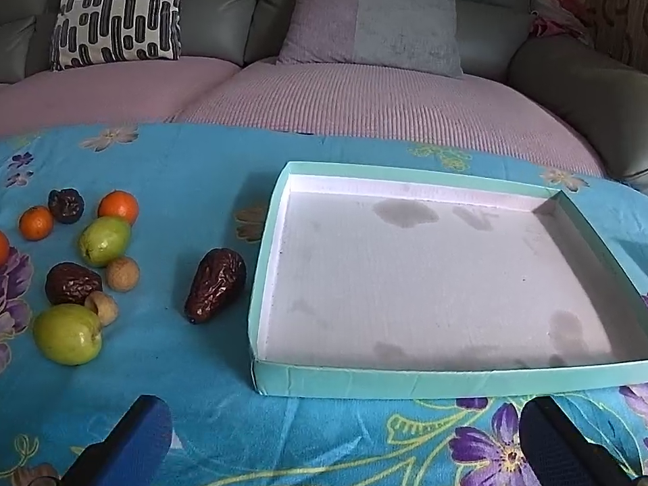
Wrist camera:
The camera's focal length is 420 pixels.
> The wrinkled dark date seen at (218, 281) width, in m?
0.033m or so.
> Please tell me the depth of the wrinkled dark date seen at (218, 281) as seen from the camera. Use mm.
About 265mm.
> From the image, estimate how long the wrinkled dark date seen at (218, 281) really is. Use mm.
It's about 52mm long.
